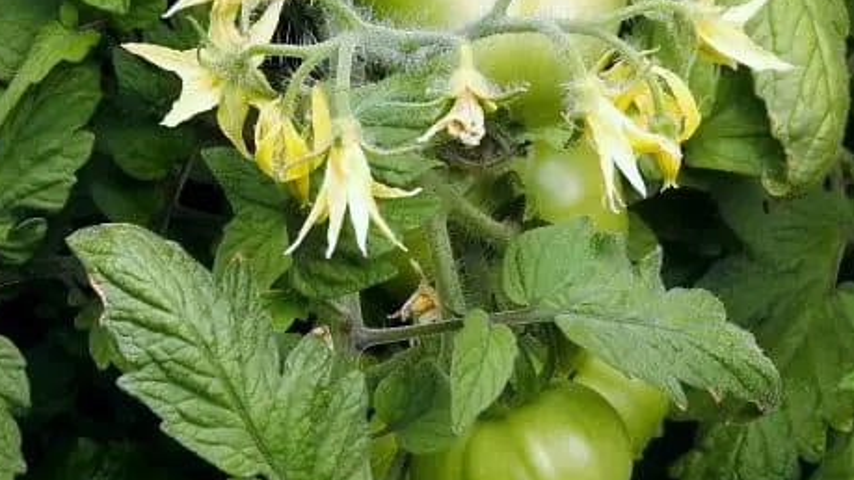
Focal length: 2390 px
The longest measurement of the tomato blossom located at column 345, row 183 is around 3.6 cm.
